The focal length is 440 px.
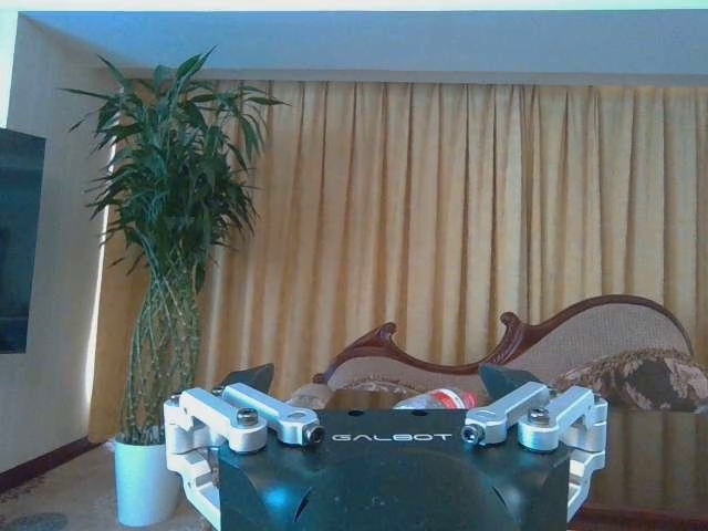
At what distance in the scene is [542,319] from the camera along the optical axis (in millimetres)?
2503

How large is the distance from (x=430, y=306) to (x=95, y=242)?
6.575 ft

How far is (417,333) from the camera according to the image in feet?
8.30

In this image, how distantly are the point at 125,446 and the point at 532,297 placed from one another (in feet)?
7.21

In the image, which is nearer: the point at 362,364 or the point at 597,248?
the point at 362,364

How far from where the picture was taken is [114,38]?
7.320ft

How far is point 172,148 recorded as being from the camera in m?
1.94

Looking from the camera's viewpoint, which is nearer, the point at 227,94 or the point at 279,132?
the point at 227,94

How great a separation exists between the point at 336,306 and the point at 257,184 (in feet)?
2.96

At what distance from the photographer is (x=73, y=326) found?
2.48 metres

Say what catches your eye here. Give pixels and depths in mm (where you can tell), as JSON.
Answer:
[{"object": "desk", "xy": [654, 449], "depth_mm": 582}, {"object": "bottle", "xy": [439, 398]}]

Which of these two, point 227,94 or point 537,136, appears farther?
point 537,136

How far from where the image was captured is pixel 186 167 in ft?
6.40

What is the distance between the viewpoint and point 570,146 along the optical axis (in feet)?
8.50

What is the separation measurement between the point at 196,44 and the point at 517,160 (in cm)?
188.5

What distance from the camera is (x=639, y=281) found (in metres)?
2.49

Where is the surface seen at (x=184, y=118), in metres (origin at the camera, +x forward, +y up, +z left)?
(2.113, 0.748, 0.841)

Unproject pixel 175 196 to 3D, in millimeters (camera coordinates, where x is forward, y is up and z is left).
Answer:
(1908, 332, 797)
